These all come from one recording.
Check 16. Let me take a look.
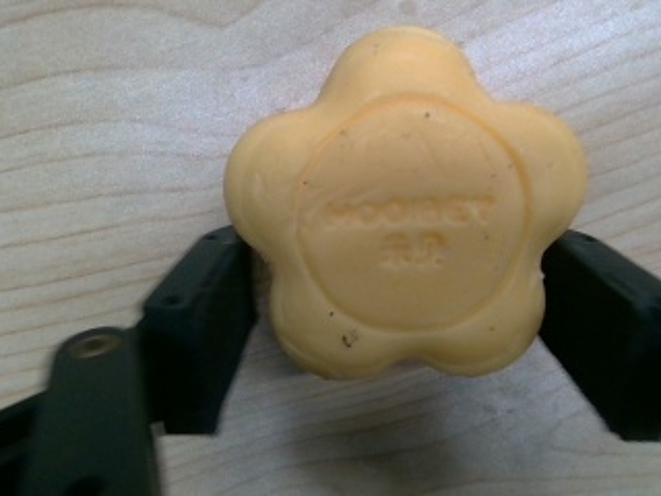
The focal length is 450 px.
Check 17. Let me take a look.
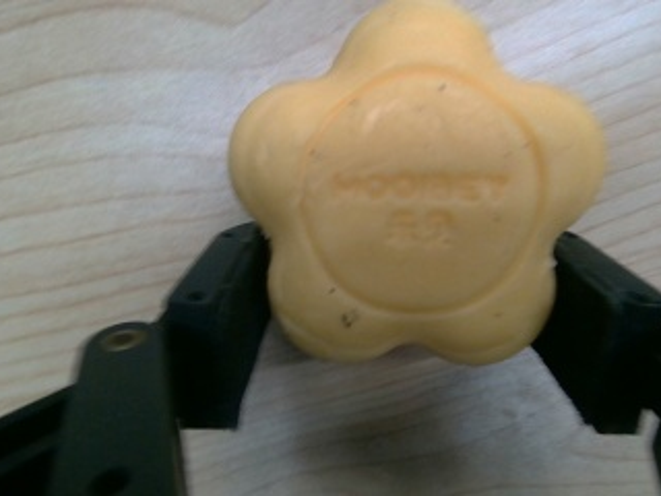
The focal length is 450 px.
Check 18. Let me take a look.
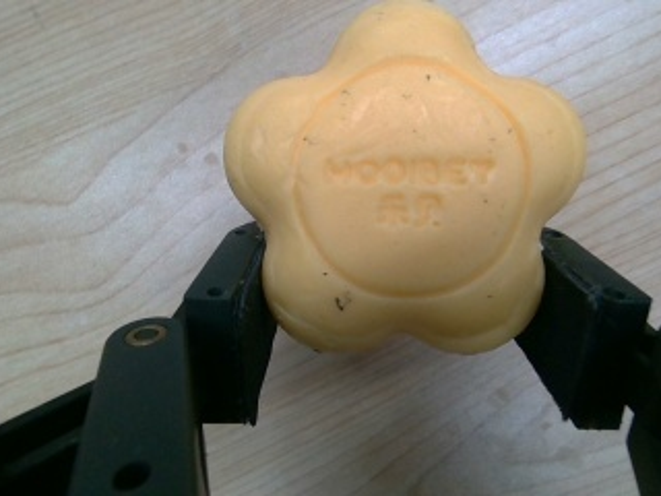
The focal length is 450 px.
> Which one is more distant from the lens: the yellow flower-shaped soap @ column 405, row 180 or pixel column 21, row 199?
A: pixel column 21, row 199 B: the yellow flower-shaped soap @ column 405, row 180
A
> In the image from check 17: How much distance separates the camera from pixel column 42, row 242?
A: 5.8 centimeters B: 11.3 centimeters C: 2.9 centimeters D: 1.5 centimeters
B
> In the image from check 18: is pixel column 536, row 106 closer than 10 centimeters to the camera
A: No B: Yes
B
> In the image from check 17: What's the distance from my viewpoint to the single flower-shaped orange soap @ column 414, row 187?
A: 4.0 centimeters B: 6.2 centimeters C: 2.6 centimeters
B
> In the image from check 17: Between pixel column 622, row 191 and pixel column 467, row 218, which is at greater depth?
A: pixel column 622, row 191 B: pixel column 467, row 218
A
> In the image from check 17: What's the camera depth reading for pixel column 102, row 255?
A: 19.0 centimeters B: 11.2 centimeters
B
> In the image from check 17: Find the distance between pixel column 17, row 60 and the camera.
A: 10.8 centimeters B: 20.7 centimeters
A
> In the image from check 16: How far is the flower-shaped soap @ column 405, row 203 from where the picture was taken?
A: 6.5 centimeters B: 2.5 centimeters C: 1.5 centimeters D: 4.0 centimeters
A
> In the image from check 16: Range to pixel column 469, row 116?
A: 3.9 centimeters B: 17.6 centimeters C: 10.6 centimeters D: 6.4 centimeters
D
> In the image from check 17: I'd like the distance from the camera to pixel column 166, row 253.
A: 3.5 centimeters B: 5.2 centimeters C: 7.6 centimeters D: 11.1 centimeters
D
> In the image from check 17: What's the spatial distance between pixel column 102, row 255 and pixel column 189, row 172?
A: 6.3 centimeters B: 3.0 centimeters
B
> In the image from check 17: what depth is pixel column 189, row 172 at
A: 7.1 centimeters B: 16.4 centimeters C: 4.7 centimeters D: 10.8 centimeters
D
